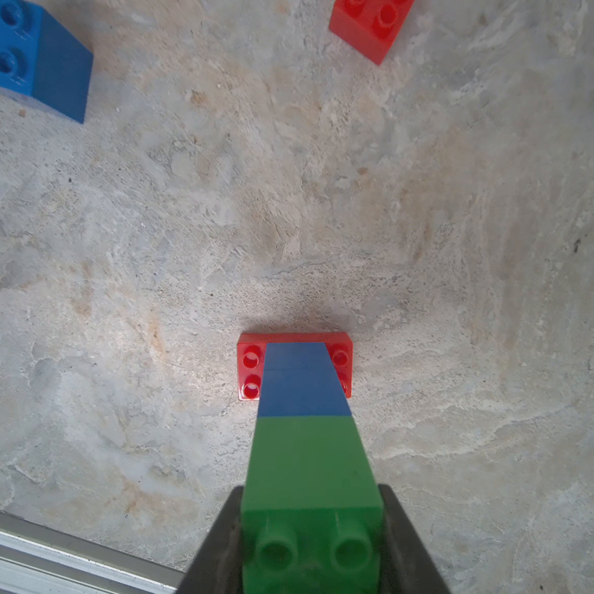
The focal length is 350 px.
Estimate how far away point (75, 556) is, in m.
0.219
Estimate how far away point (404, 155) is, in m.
0.184
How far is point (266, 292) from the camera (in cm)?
19.3
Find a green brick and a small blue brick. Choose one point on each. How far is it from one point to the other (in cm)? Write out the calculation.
Green brick: at (312, 505), depth ~ 7.2 cm
Small blue brick: at (11, 45), depth ~ 13.0 cm
Difference in the image plane ~ 17.2 cm
Depth difference = 13.0 - 7.2 = 5.8 cm
Distance = sqrt(difference in the image plane**2 + depth difference**2) = sqrt(17.2**2 + 5.8**2) = 18.2 cm
